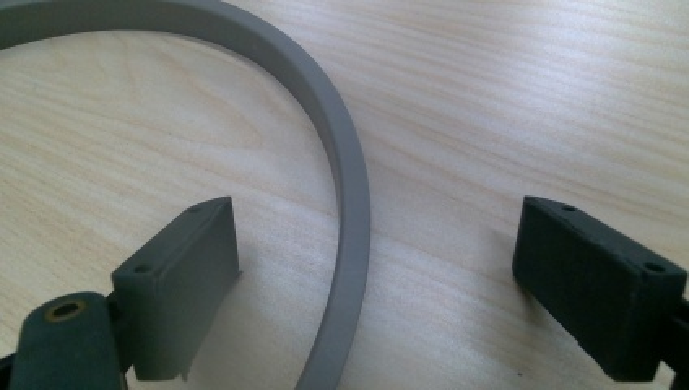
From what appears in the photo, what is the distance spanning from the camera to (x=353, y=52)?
5.73 inches

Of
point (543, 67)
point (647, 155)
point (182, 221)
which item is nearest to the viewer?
point (182, 221)

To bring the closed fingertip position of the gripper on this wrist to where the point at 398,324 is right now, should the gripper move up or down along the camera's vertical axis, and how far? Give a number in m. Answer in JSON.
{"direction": "down", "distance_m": 0.028}

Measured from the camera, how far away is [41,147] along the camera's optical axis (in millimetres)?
124

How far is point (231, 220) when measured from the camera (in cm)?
8.5

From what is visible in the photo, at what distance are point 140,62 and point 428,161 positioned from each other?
0.123m

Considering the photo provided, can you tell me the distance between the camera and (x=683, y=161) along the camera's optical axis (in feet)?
0.387

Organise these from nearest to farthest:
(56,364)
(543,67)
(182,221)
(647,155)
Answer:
(56,364), (182,221), (647,155), (543,67)

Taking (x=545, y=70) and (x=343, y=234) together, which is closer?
(x=343, y=234)

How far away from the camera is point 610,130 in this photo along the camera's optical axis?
0.409 ft

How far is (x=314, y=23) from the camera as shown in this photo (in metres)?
0.155

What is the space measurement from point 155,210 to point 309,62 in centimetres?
7.1

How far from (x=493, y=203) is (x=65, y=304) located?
10.8cm

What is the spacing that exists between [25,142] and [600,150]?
0.202 m

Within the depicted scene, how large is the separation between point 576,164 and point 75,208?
165 millimetres

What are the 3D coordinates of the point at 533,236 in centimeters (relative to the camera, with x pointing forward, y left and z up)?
(8.1, -4.4, -1.0)

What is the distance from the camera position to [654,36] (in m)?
0.149

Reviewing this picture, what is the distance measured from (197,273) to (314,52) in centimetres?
10.7

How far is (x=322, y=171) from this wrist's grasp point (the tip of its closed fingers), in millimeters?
22

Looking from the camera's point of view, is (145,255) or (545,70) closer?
(145,255)

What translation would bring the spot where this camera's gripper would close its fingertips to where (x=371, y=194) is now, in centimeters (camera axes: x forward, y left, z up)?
(0.1, 0.0, 0.7)

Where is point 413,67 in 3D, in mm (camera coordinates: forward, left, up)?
(141, -28, 51)

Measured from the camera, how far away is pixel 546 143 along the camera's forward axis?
0.122 metres

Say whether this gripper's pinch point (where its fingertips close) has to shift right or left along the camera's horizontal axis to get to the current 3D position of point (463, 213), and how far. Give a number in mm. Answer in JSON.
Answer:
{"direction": "right", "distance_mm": 29}

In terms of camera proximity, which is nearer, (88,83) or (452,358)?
(452,358)

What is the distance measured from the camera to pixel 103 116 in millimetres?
130

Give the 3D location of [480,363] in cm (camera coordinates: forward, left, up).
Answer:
(9.0, -3.5, -4.3)
